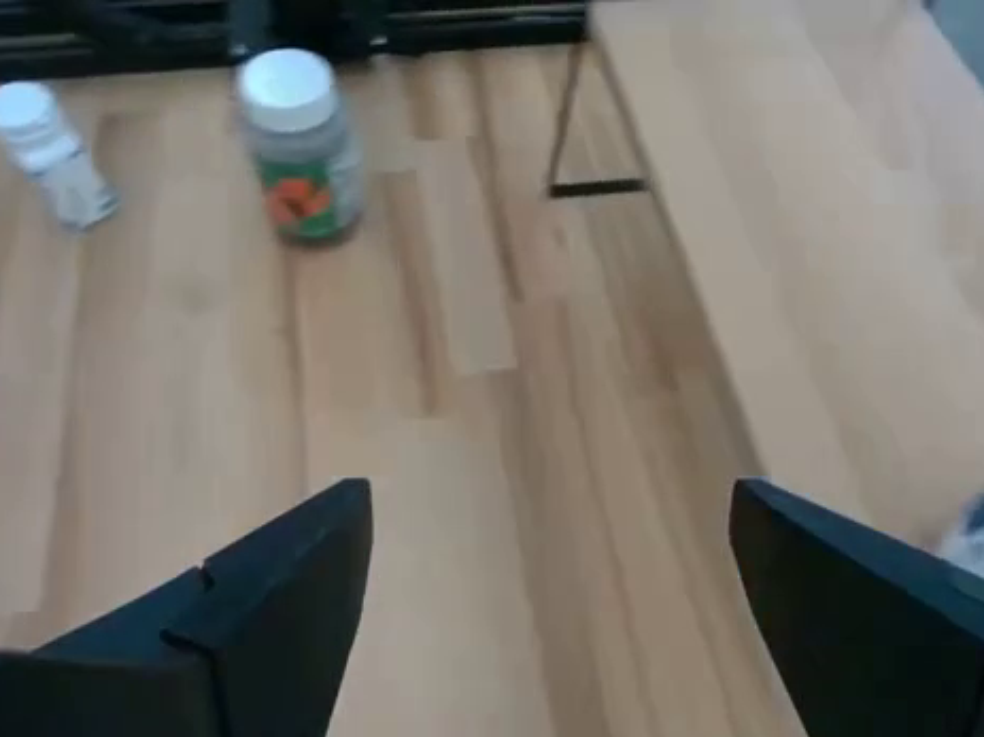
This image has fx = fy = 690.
Sweeping across the picture rightward, which of the white cap at pixel [290, 96] or the lid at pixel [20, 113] gets touched last?
Answer:
the white cap
Looking at this photo, which side of the white cap at pixel [290, 96] holds the lid, right or left?
Answer:
left
